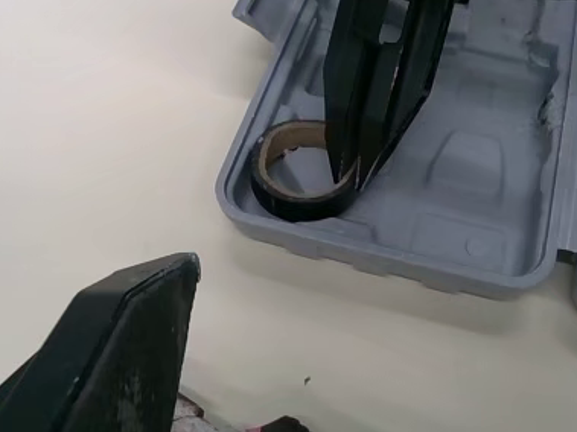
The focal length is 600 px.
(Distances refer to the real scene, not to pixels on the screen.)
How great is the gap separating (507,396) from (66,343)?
6.04 inches

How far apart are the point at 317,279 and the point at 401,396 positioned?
48 mm

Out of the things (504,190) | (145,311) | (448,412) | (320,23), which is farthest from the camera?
(320,23)

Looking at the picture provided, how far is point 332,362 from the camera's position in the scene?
0.192 meters

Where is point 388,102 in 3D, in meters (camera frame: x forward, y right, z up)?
(0.192, 0.033, 0.036)

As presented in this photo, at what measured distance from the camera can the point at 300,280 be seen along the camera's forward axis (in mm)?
207

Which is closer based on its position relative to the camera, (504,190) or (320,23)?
(504,190)

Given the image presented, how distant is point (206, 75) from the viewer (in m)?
0.255

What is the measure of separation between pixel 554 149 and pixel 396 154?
58 mm

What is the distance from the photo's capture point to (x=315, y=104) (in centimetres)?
23.2

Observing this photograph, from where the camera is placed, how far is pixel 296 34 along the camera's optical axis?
0.244 m

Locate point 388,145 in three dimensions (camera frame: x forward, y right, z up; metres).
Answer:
(0.199, 0.034, 0.024)

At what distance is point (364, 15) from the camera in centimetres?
18.8

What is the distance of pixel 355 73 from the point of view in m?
0.195

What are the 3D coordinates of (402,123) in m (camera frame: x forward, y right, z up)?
(0.198, 0.039, 0.031)

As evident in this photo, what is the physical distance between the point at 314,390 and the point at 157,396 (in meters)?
0.112

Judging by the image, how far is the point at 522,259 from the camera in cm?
19.7

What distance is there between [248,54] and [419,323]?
137 millimetres

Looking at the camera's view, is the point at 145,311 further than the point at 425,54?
No

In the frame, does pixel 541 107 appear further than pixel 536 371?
Yes

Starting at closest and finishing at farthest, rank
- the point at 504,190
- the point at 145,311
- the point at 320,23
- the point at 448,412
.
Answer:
the point at 145,311 → the point at 448,412 → the point at 504,190 → the point at 320,23

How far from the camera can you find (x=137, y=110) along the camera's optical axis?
0.816 ft

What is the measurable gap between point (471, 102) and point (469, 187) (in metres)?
0.040
